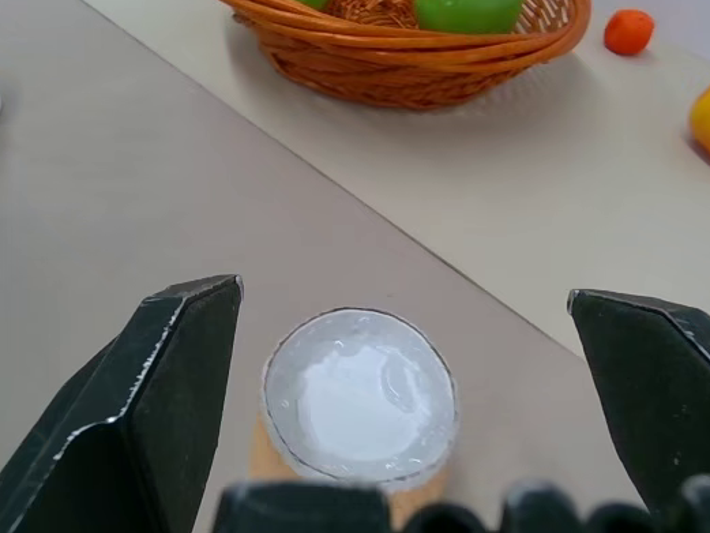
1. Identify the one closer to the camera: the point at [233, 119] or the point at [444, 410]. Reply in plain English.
Of the point at [233, 119] and the point at [444, 410], the lower depth value goes to the point at [444, 410].
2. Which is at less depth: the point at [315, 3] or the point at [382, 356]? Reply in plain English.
Out of the point at [315, 3] and the point at [382, 356], closest to the camera is the point at [382, 356].
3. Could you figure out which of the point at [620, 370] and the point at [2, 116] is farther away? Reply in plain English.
In terms of distance to the camera, between the point at [620, 370] and the point at [2, 116] the larger belongs to the point at [2, 116].
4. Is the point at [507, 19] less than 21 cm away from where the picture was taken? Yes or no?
No.
